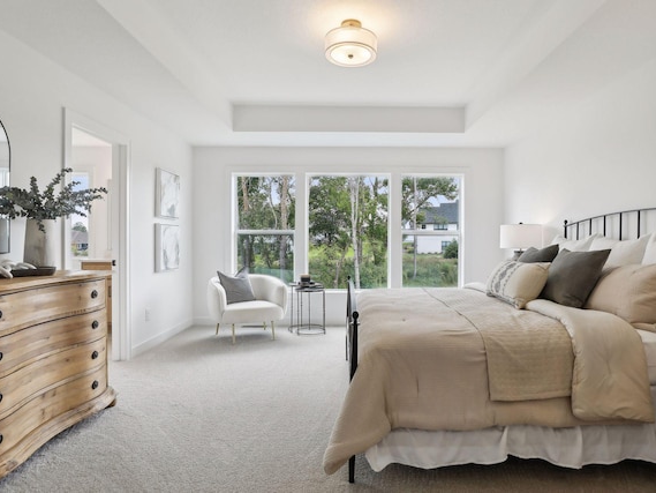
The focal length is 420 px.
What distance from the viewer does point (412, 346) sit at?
1.93 m

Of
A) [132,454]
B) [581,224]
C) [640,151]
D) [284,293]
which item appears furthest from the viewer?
[284,293]

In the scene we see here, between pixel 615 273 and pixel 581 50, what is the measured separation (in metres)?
1.46

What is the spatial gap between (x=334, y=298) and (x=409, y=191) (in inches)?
68.6

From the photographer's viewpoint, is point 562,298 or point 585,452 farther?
point 562,298

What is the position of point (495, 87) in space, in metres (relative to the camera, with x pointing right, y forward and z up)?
(1.49, 3.71, 1.42)

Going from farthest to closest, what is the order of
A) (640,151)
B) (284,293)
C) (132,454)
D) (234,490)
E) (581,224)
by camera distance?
(284,293) > (581,224) > (640,151) > (132,454) > (234,490)

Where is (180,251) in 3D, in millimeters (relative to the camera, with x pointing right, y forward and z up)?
(-1762, 5146, -55)

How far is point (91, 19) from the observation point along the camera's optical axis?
7.93ft

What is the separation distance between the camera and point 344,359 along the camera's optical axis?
156 inches

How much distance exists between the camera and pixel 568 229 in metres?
3.89

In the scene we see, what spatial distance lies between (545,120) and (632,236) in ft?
5.36

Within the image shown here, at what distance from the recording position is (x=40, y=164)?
2904 mm

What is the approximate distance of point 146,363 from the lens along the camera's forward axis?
12.8 feet

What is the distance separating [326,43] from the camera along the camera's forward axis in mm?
2940

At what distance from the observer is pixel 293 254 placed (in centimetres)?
566

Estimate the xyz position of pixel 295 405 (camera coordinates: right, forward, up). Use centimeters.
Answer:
(-22, 289, -108)

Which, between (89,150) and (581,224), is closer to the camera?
(581,224)

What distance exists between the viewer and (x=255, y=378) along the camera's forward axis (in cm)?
347

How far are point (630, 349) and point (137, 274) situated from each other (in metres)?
3.99

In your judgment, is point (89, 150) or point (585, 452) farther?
point (89, 150)

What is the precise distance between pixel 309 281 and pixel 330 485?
10.4ft

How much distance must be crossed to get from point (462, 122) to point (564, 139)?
3.62 ft
